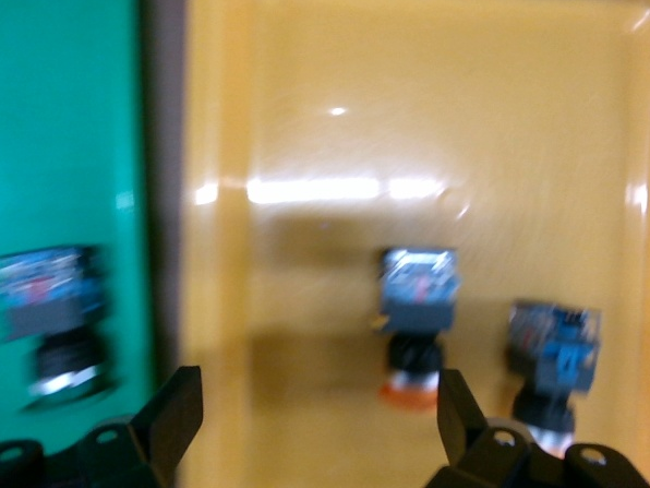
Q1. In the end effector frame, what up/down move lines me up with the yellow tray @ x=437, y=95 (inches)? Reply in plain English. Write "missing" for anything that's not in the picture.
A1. A correction of 4.8 inches up.

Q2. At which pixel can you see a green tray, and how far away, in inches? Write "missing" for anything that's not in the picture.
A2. x=67, y=95, 8.6 inches

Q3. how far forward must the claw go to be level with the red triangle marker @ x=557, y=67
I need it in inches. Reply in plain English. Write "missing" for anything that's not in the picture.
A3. missing

